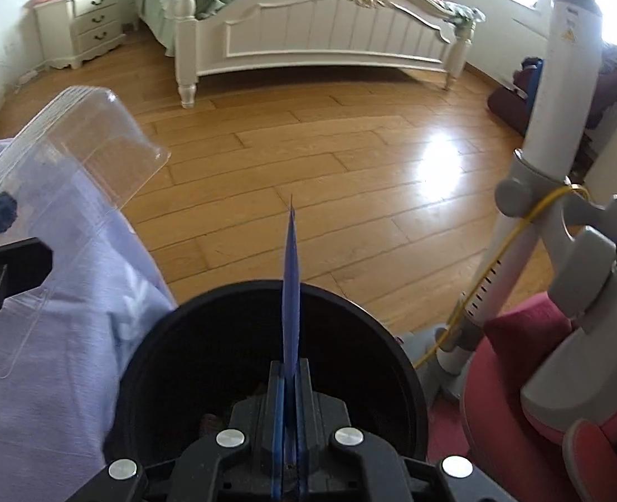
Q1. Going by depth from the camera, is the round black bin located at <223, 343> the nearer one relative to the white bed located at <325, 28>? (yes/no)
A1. yes

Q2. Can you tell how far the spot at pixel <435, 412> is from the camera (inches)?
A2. about 22.9 inches

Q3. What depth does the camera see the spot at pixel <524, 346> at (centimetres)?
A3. about 34.0 centimetres

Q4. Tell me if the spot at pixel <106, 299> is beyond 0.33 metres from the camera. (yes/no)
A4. no

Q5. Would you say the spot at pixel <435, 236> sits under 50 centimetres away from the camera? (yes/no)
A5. no

